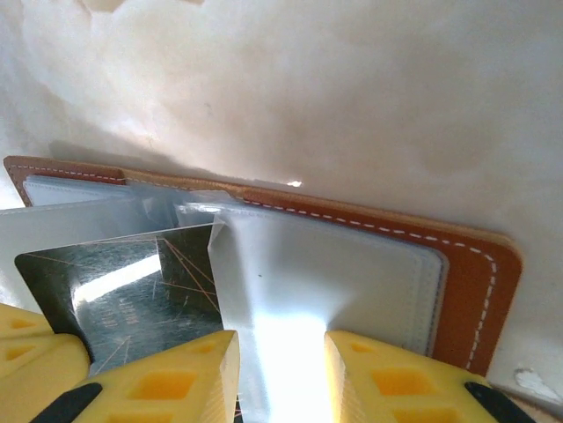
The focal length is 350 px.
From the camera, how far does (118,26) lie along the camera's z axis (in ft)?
0.26

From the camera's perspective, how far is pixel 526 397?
0.249 feet

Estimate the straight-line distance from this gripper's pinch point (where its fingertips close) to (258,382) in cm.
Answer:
3.0

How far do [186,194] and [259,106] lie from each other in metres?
0.03

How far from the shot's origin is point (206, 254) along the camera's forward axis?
89mm

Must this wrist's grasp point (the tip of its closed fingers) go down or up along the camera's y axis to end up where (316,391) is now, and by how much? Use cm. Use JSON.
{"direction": "down", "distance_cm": 1.7}

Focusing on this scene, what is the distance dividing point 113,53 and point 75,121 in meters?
0.03

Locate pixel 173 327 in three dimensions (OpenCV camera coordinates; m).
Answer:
(-0.030, 0.032, 0.097)

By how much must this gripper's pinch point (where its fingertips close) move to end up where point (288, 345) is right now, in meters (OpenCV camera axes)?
(0.001, 0.001, 0.005)

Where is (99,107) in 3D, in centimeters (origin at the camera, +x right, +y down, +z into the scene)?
(-5.2, -3.0, 9.7)

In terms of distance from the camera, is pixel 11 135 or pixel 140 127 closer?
pixel 140 127

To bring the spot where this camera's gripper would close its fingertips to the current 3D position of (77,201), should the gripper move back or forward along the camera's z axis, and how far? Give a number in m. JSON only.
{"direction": "forward", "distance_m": 0.019}

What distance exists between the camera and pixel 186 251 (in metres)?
0.09

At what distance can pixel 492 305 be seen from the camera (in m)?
0.07

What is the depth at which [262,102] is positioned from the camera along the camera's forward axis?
0.235 ft

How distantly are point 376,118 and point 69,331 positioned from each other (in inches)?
3.79

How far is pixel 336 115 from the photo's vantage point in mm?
65

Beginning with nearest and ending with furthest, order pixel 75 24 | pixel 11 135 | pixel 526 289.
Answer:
pixel 526 289, pixel 75 24, pixel 11 135

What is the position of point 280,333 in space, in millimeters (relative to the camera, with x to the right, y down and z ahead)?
(0, 33, 97)

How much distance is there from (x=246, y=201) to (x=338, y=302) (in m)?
0.03

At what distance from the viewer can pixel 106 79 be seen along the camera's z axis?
0.297 feet

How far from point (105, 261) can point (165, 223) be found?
0.060 ft

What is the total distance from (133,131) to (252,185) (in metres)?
0.04

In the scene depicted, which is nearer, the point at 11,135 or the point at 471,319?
the point at 471,319

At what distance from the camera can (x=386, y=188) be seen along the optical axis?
2.66 inches

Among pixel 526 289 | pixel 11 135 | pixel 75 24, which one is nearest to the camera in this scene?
pixel 526 289
